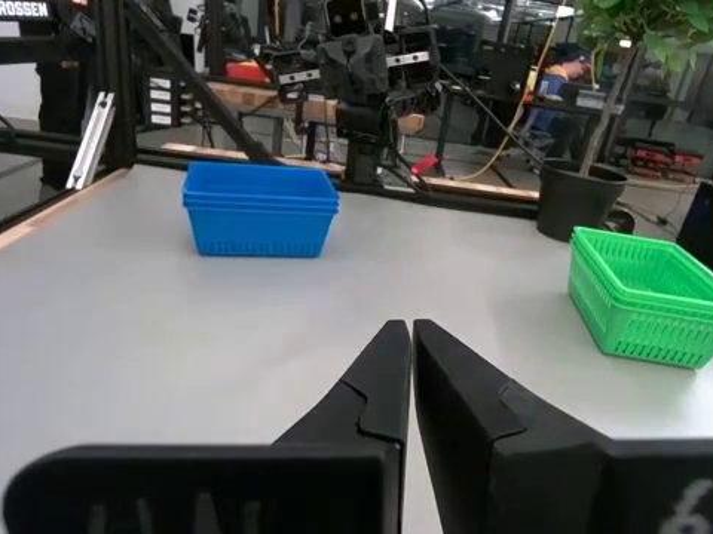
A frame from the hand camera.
From the camera's point of view, is the spot at pixel 183,426 more than 5 inches away? True or false?
True
Need to know how much deeper the spot at pixel 434,442 is than the spot at pixel 499,419.
0.8 inches
The spot at pixel 499,419 from the spot at pixel 434,442, distance?
0.9 inches
how far away is the spot at pixel 305,395 from the camera in this shot
13.1 inches
I'd like to know the distance between the spot at pixel 352,358 and the spot at pixel 479,488.
12.5 inches
What is the direct line distance between the spot at pixel 305,395 and the spot at pixel 183,426?
3.1 inches
How far does the spot at pixel 352,358 lie from the point of view of this shot?
14.8 inches
Please tell me the depth of the spot at pixel 479,488 as seen from the camera.
2.4 inches
